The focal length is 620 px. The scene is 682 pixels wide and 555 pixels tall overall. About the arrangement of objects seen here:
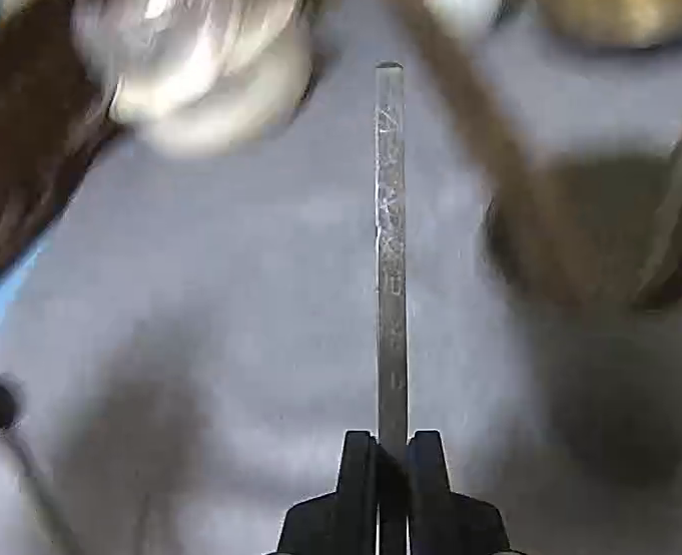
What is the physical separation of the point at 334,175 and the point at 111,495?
0.837ft

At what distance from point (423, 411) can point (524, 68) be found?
28.9 centimetres

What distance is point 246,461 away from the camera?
288 millimetres

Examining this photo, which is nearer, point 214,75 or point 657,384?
point 657,384

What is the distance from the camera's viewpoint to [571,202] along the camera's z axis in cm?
20.3

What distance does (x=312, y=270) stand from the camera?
1.202ft

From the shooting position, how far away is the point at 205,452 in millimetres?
302

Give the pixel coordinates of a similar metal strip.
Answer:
(392,231)

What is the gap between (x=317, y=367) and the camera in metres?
0.312

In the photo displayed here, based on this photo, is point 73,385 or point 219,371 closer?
point 219,371

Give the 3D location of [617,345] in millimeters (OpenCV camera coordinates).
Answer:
(75, 18, 156)

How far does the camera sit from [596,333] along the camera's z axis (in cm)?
15.4

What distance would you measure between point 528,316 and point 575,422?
0.193 ft

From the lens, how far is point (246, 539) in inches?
10.15

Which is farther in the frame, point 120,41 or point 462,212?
point 120,41

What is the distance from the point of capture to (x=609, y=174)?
0.196 metres

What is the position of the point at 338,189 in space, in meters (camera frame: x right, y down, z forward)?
(-0.002, -0.059, 0.414)

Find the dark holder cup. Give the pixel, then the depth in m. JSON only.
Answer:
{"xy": [625, 342], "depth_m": 0.154}

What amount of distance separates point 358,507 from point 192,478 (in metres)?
0.223
